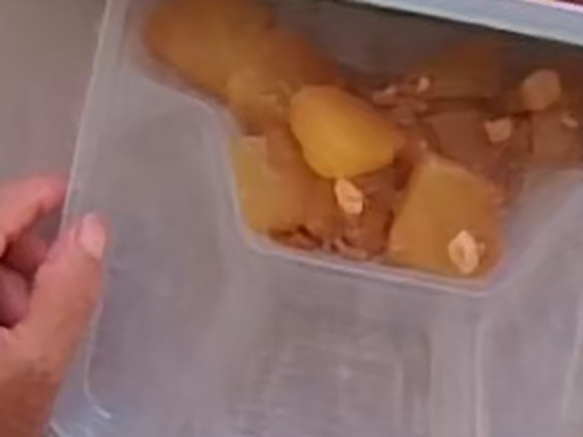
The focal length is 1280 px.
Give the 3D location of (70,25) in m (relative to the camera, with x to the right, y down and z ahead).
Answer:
(-0.081, -0.070, 0.469)

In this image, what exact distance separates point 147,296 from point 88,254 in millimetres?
43

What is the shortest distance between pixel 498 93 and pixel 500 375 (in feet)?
0.327

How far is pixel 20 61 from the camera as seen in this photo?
469 millimetres

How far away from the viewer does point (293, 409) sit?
455 mm

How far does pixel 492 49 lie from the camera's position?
1.512 feet

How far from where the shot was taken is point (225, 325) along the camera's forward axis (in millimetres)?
454

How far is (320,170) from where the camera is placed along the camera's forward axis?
43.1 cm

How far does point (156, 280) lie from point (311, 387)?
0.223ft

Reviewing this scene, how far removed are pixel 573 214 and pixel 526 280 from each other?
28 mm

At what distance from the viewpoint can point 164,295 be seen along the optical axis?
0.458 meters

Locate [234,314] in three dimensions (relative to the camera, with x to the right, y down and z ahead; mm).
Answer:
(-20, 34, 454)

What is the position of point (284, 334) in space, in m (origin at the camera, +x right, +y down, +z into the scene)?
(-0.003, 0.042, 0.456)

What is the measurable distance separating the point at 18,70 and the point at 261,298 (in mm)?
123

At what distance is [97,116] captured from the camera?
0.447 m

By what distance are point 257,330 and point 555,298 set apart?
0.347ft

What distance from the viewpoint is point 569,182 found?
45.5 cm

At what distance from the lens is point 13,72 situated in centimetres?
46.9
